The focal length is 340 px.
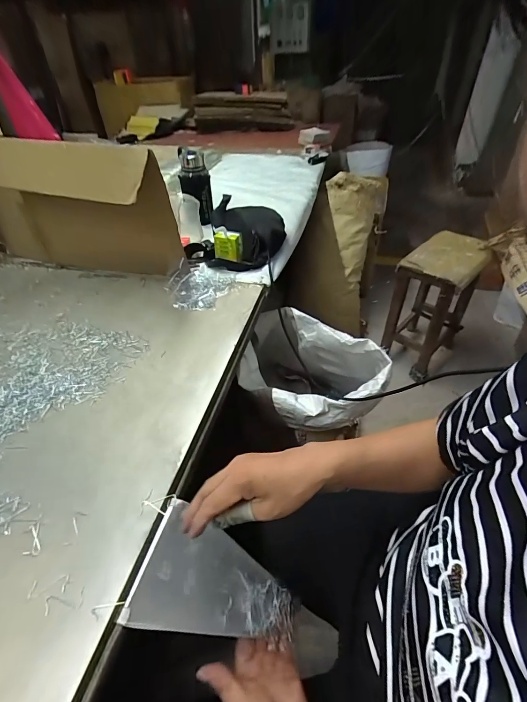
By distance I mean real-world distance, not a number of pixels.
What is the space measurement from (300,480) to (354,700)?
25.9cm

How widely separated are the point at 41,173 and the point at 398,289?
1.237 metres

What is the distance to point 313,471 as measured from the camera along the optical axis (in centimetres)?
32.9

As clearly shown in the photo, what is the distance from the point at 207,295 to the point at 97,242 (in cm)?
27.2

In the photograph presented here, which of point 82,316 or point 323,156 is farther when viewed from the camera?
point 323,156

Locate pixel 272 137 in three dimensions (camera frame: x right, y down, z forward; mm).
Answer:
(62, -1457, 2294)

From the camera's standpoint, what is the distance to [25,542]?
0.357m

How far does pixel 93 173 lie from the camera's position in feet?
1.860

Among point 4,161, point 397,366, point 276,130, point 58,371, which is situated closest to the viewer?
point 58,371

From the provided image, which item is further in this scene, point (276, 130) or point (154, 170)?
point (276, 130)

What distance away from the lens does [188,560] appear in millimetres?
377

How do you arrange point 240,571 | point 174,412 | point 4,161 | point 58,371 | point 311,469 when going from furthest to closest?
point 4,161 → point 58,371 → point 174,412 → point 240,571 → point 311,469

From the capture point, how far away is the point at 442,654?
8.93 inches

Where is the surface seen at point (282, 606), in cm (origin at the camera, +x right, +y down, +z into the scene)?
(2.2, 30.5, 40.2)

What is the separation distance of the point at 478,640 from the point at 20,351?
0.701 m

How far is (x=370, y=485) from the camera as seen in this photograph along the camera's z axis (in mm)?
382

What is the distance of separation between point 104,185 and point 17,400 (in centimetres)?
37.3

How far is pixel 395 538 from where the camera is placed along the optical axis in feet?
1.252

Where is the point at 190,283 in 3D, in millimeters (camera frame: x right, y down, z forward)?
(-155, -142, 710)

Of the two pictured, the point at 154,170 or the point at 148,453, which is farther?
the point at 154,170

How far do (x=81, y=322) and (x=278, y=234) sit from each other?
0.471 meters

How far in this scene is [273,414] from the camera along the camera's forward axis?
840 millimetres

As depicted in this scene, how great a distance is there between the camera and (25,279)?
0.779 m
